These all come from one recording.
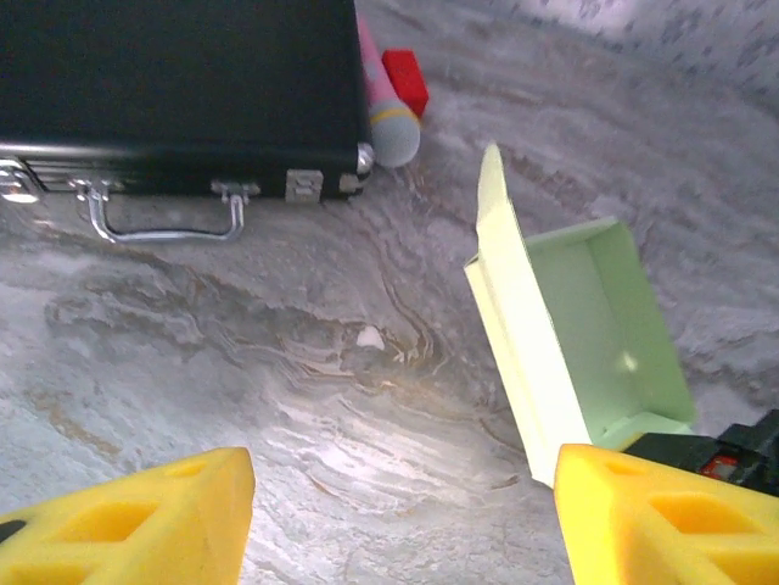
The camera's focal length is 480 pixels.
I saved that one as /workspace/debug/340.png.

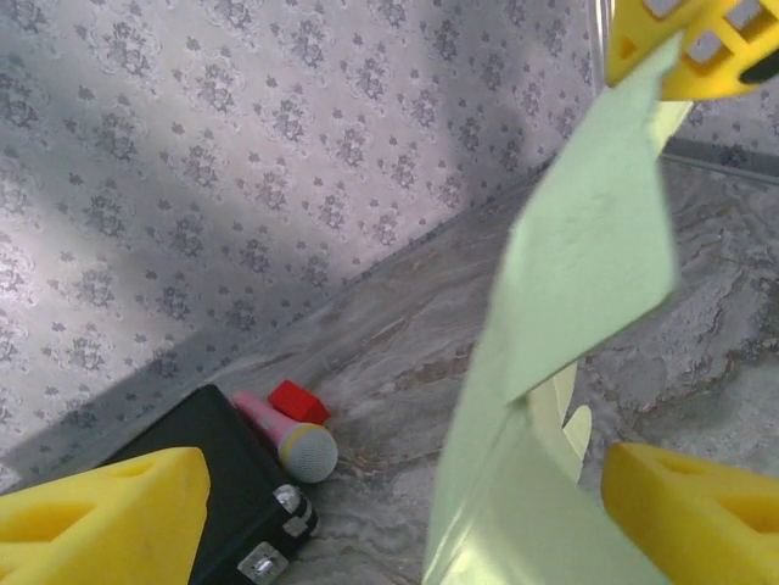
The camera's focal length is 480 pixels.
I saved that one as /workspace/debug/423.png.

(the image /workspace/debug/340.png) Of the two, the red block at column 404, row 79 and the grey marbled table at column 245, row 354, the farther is the red block.
